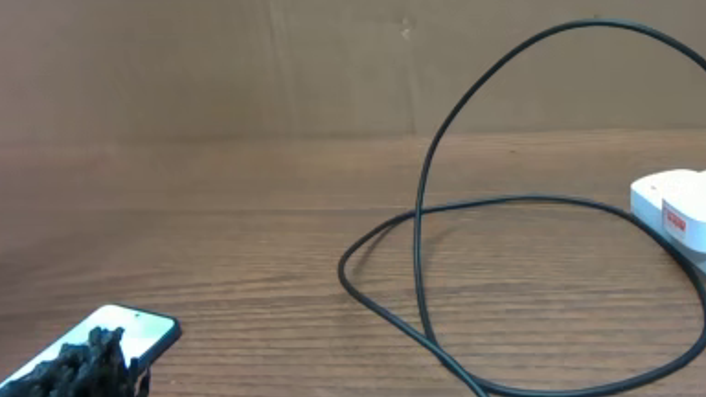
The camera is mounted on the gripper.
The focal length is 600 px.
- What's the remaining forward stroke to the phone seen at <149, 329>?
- I'd say 23.5 centimeters.
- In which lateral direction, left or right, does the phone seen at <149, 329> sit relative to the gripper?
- Left, that's it.
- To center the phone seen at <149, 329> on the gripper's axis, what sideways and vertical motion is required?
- Shift 19.5 centimeters left and 19.9 centimeters down.
